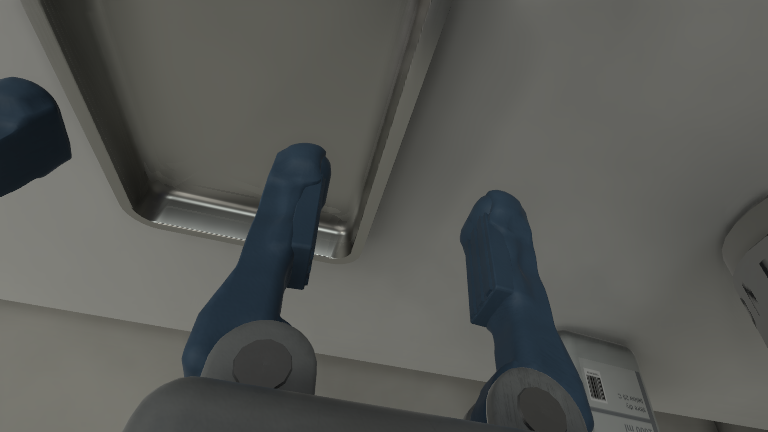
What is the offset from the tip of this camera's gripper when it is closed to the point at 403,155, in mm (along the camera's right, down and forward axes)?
(6, -28, 91)

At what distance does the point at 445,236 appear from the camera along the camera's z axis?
26.9 centimetres

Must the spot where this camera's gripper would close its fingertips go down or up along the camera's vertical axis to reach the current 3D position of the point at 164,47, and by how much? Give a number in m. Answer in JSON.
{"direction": "up", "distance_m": 0.071}

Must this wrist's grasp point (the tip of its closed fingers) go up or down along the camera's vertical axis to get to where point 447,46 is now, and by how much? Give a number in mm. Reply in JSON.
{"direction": "up", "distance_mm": 67}

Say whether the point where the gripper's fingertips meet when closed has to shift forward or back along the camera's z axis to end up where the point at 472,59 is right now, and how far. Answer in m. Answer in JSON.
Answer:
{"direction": "forward", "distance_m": 0.044}

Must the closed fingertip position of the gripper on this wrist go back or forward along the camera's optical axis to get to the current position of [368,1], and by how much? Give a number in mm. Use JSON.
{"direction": "forward", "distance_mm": 27}

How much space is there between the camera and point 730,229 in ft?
0.78

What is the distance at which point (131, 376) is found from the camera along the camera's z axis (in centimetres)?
48.8

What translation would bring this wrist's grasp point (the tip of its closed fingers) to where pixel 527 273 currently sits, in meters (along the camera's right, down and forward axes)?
(0.033, 0.021, -0.022)

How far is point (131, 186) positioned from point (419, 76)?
183mm

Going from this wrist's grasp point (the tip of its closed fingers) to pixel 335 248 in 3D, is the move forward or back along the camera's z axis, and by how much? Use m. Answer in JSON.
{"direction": "forward", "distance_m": 0.135}

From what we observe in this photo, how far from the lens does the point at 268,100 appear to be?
0.623 feet

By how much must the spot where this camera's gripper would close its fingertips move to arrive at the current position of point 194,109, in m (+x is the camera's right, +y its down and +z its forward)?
(-0.104, -0.050, 0.076)

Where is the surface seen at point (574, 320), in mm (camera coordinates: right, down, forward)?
(176, 97, 352)

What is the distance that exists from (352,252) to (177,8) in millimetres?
155

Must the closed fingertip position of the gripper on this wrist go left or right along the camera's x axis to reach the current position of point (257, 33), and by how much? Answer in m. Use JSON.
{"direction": "left", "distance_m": 0.060}

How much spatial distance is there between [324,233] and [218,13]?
0.476 ft

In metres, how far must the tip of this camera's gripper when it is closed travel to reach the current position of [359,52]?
0.08

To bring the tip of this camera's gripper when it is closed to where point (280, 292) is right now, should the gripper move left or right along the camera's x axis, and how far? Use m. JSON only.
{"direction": "left", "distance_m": 0.026}

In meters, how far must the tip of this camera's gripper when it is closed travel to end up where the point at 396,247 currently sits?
0.17
